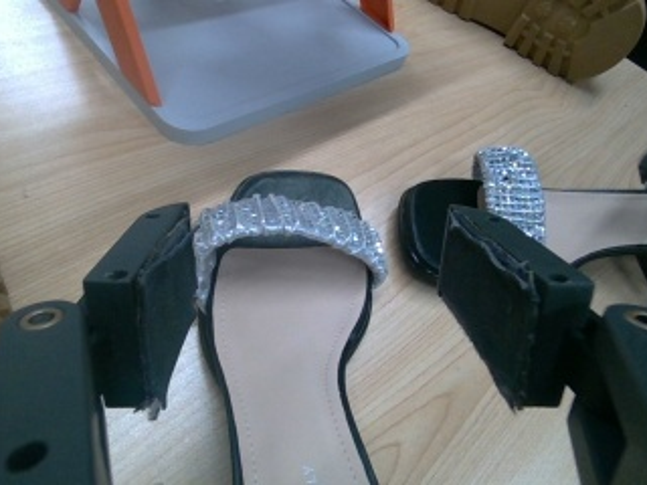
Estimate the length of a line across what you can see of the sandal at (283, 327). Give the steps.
Real size ≈ 7.7 cm
Endpoints: (201, 327), (364, 327)
Size in pixels = 364 - 201 = 163 px
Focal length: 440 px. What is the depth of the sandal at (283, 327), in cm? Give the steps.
Depth = focal length * real size / size in pixels = 440 * 7.7 / 163 = 20.8 cm
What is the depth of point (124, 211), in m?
0.235
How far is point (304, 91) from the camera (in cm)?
31.6
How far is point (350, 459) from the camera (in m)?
0.154
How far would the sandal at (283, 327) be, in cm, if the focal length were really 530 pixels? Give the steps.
Depth = focal length * real size / size in pixels = 530 * 7.7 / 163 = 25.0 cm
